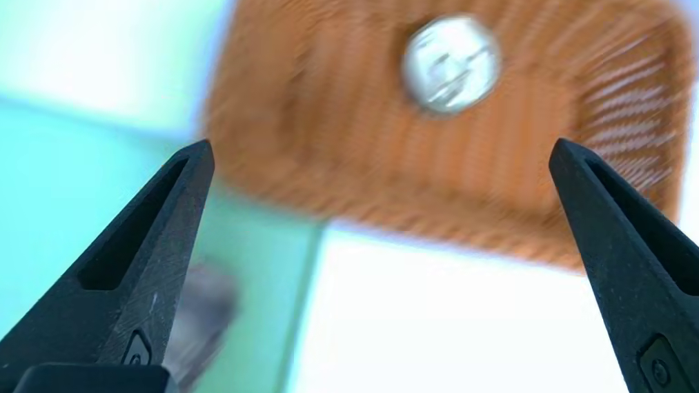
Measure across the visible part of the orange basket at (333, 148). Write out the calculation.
Real span ≈ 29.1 cm
Opposite edges: (226, 42), (686, 136)
Span in pixels = √((686 - 226)² + (136 - 42)²) = 470 px
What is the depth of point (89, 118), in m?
0.34
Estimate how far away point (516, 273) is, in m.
0.35
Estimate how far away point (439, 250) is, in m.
0.35
